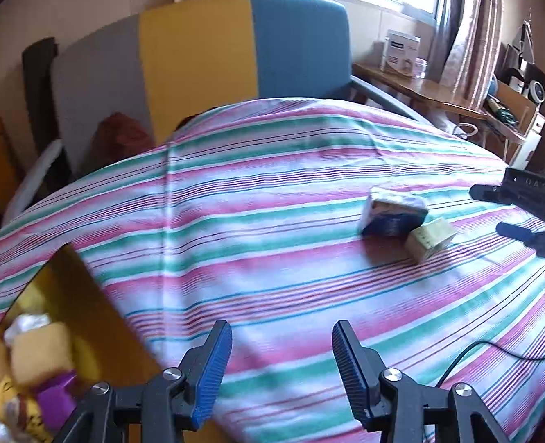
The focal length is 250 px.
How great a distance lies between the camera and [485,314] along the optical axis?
201 millimetres

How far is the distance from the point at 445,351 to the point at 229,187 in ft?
1.06

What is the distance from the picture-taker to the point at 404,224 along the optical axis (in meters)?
0.26

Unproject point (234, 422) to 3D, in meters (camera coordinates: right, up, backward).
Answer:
(-0.031, -0.149, -0.143)

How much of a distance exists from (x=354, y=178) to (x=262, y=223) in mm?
167

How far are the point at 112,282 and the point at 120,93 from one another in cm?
76.4

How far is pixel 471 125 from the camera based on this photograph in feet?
2.46

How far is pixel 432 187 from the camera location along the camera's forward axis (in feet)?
1.19

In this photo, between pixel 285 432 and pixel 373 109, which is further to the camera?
pixel 373 109

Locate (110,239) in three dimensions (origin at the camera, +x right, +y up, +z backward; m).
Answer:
(-0.209, -0.015, -0.277)

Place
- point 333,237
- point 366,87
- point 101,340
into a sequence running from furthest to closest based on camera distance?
1. point 366,87
2. point 333,237
3. point 101,340

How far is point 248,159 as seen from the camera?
38.5 cm

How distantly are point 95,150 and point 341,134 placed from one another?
827 mm

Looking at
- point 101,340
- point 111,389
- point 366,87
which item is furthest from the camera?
point 366,87

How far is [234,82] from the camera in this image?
77.2 cm

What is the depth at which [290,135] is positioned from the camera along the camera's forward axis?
1.319ft

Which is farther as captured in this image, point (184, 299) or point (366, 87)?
point (366, 87)

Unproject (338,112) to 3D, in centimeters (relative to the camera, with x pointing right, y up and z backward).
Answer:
(11.6, 20.0, -41.8)

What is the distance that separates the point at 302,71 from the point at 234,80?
0.24 meters

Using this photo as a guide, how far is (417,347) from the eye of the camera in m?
0.18

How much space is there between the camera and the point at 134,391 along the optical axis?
0.205ft

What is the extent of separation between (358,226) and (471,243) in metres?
0.19

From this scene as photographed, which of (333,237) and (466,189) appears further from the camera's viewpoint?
(466,189)
